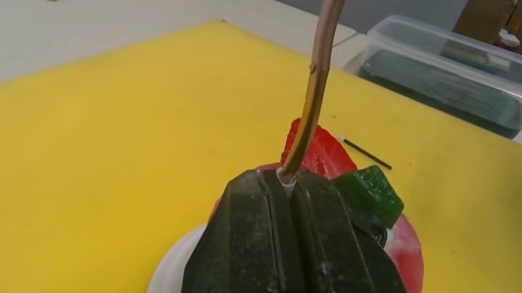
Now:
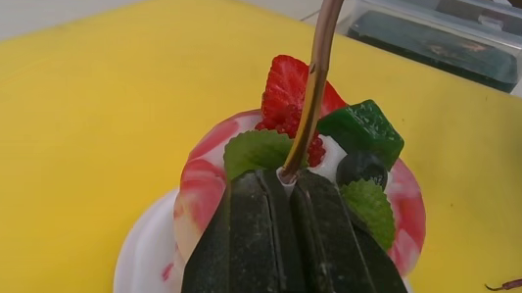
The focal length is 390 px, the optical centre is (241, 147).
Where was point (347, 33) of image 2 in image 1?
[358, 73]
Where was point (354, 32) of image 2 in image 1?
[365, 72]
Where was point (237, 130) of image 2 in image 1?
hidden
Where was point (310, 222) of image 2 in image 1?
on the gripper
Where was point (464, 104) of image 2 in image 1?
[469, 149]
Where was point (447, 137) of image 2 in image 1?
[451, 183]
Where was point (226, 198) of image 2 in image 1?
on the gripper
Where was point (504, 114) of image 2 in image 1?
[507, 161]
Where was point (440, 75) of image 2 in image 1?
[446, 119]
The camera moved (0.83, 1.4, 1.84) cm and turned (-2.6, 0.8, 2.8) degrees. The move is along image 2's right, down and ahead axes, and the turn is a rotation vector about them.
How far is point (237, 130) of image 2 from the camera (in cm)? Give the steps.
In image 1: hidden, so can't triangulate
Depth by eye ≈ 12.7 cm
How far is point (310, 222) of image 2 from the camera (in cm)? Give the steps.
In image 1: it moves with the camera, so can't triangulate
Depth by eye ≈ 6.7 cm
